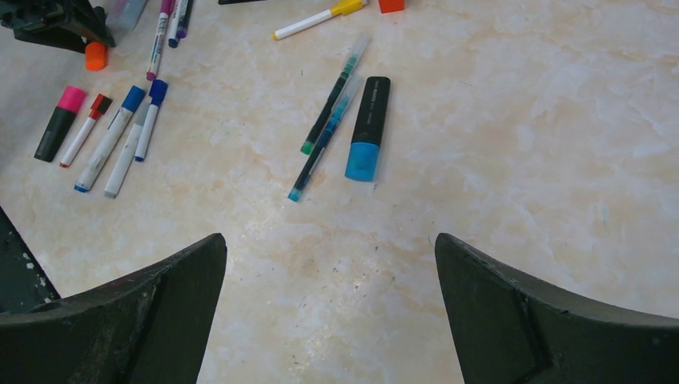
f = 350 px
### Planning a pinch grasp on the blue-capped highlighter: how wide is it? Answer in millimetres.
about 25 millimetres

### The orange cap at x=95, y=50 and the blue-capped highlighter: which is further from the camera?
the orange cap

